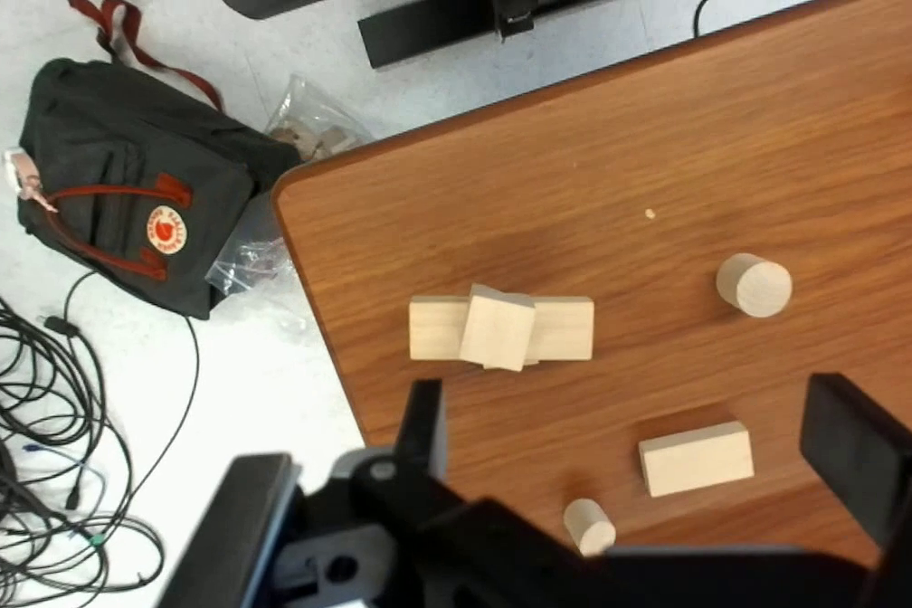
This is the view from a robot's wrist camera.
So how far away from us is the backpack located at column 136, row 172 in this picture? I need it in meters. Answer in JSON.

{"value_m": 0.868}

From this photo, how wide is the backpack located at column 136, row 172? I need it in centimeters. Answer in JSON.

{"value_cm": 29.5}

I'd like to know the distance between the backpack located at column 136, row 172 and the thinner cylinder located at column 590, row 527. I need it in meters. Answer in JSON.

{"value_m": 0.790}

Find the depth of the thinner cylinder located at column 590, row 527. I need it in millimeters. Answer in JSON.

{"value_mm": 387}

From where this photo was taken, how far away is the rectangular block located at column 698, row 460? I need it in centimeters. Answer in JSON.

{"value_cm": 38.3}

